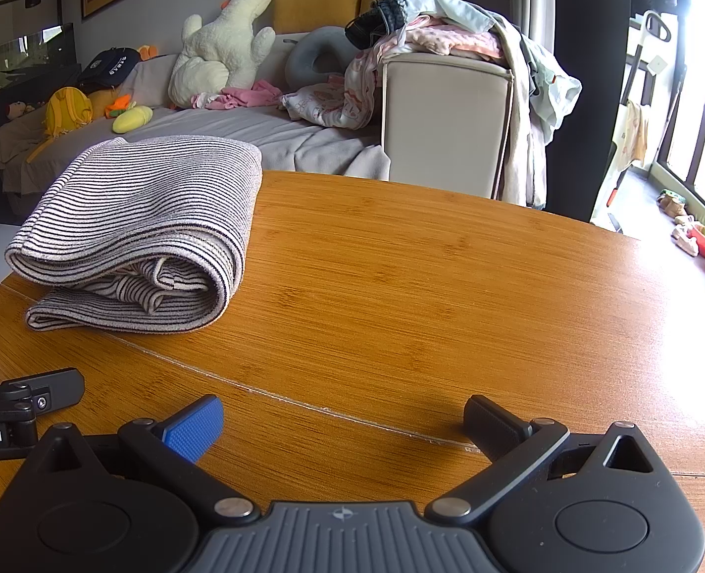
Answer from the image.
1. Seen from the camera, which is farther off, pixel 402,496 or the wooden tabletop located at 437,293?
wooden tabletop located at 437,293
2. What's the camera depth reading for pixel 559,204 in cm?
105.8
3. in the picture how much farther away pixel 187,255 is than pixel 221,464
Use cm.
2.9
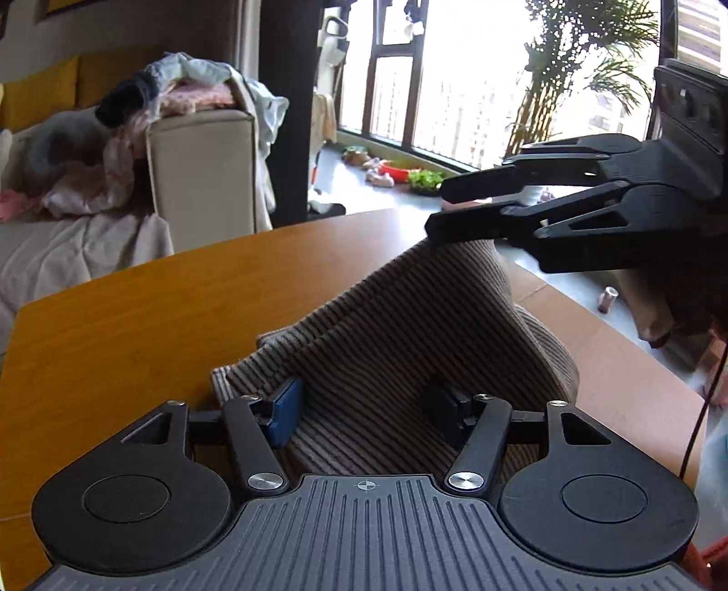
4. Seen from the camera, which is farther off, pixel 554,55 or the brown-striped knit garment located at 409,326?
pixel 554,55
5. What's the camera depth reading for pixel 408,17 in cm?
206.9
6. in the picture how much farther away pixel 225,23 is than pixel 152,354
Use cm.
51.1
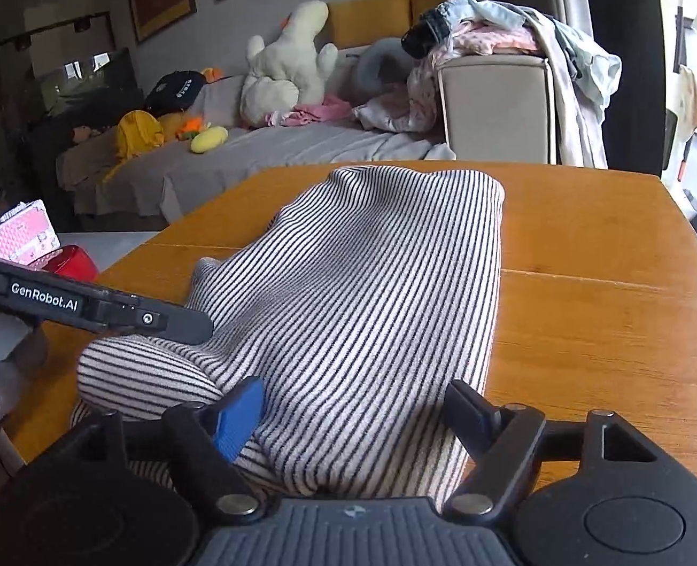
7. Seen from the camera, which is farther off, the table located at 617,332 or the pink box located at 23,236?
pink box
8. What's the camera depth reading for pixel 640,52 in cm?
81.3
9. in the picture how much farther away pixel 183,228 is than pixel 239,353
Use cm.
28.3
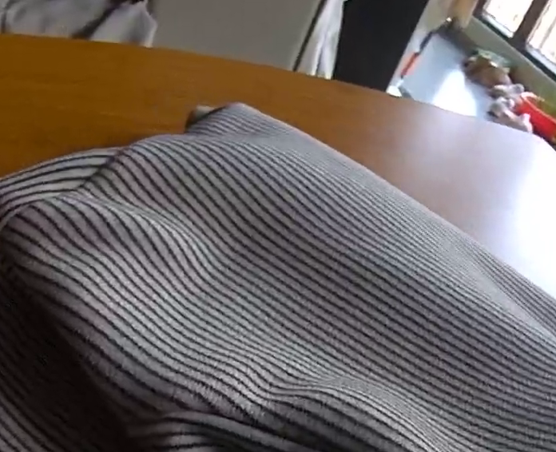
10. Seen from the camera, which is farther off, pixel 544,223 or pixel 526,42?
pixel 526,42
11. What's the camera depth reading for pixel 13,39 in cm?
38.0
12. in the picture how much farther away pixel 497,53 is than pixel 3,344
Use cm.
314.5
